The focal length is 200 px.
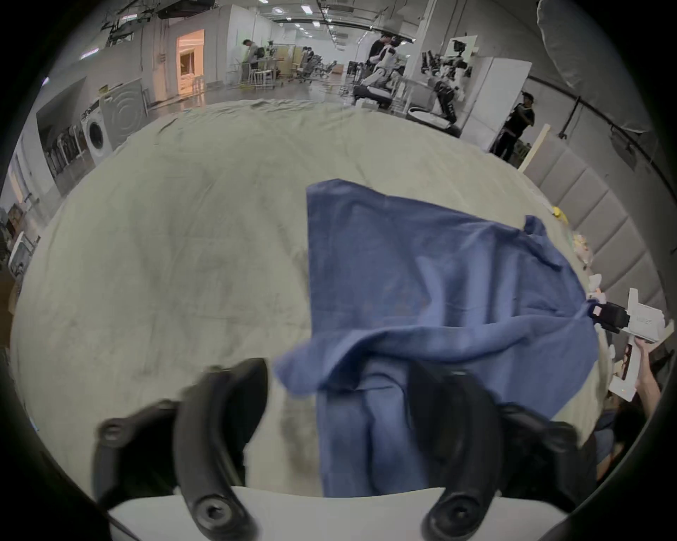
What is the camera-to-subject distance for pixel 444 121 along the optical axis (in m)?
1.78

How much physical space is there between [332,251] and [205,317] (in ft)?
0.39

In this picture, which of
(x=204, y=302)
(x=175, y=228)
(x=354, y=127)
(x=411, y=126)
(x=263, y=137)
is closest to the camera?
(x=204, y=302)

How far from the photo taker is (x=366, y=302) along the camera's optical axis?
15.7 centimetres

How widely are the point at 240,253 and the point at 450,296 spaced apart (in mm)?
195

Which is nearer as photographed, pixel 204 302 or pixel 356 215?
pixel 204 302

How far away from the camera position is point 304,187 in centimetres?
22.9

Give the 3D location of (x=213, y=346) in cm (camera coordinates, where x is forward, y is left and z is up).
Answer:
(12.0, 9.0, -5.4)

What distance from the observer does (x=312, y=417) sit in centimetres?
10.7

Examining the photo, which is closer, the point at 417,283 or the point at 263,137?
the point at 417,283

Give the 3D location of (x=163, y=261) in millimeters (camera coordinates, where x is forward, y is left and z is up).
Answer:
(146, 170, 9)

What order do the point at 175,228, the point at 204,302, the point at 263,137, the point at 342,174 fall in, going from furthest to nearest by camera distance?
the point at 263,137, the point at 342,174, the point at 175,228, the point at 204,302

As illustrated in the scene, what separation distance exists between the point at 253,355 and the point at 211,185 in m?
0.22

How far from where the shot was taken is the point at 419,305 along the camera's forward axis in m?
0.16

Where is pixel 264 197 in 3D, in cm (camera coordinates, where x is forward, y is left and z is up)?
(21.0, 8.4, 8.5)

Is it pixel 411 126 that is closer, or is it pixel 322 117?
pixel 322 117

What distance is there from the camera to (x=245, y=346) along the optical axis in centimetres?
12.5

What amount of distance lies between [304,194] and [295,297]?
12.9 centimetres

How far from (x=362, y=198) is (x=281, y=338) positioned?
0.16 meters

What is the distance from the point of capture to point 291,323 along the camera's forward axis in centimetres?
14.0

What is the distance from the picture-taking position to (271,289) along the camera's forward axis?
152mm

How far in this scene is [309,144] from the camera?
0.30 m

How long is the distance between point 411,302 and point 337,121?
1.580ft
